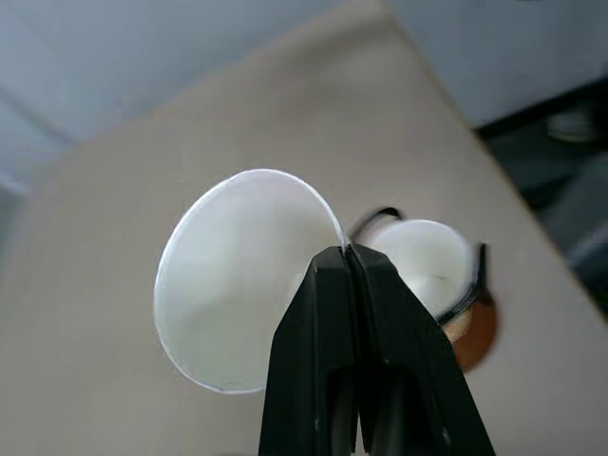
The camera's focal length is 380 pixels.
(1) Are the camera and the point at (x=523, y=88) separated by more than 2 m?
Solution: no
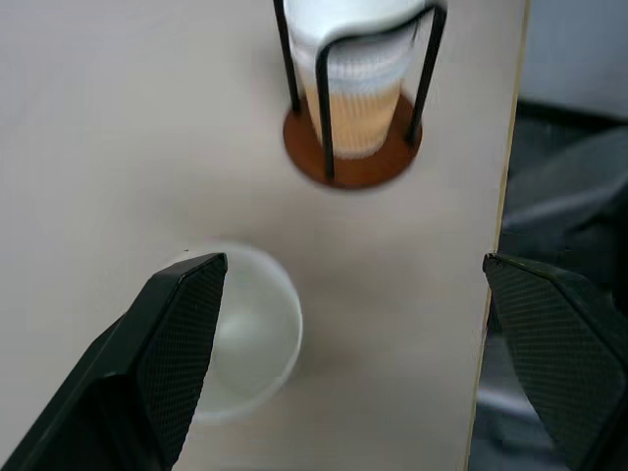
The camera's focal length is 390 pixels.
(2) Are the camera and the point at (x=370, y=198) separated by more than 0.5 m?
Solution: no
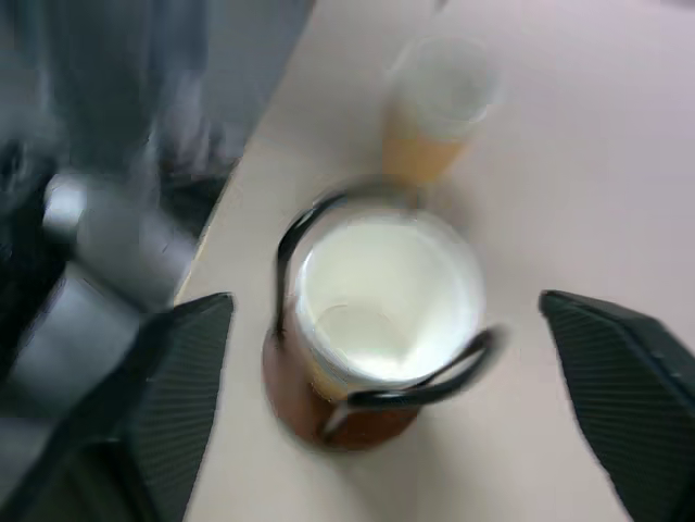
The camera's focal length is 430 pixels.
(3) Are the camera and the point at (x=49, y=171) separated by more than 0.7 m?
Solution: no
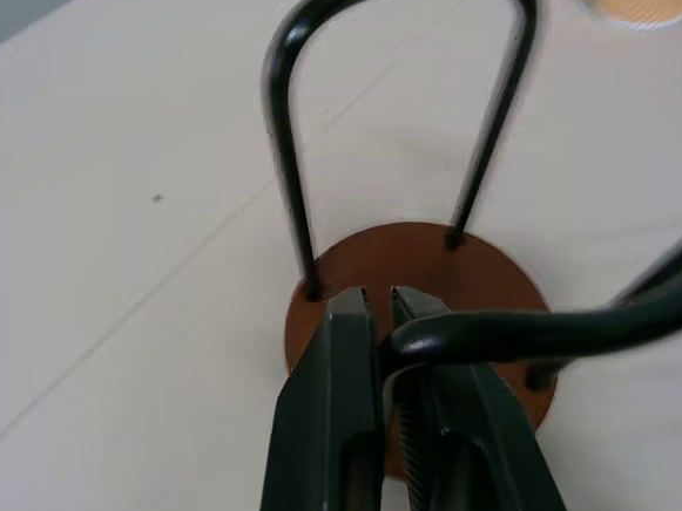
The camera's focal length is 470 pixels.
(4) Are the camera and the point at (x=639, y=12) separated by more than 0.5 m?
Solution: no
